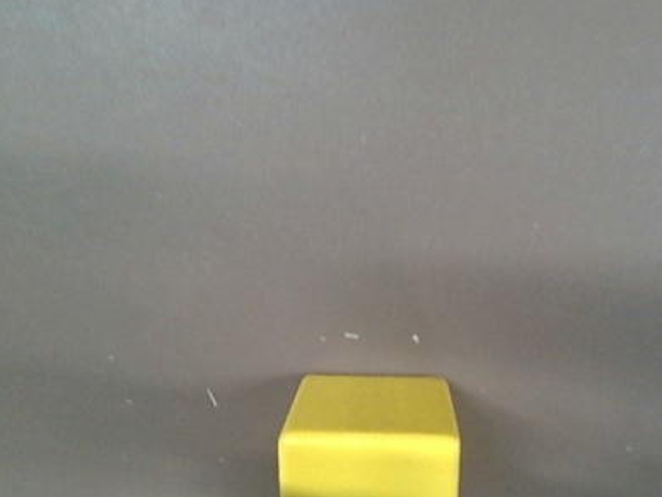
**Question:** I'd like the distance from the camera to the table at pixel column 381, row 103. Answer in centimeters.
**Answer:** 20.8cm.

**Question:** How far off is pixel column 468, row 318 from whoever took this picture, in centimeters?
**Answer:** 21.5cm.

**Question:** What's the straight distance from the table at pixel column 381, row 103 over to pixel column 246, row 366, in centimeters?
**Answer:** 9.8cm.

**Question:** Tell me how far into the scene the yellow block at pixel column 365, row 484 sits, measured from the camera. Answer in centimeters.
**Answer:** 17.5cm.

**Question:** Looking at this photo, what's the depth of pixel column 246, row 366, in centimeters?
**Answer:** 22.7cm.

**Question:** Quick one: depth of pixel column 492, row 446, in centimeters?
**Answer:** 22.0cm.

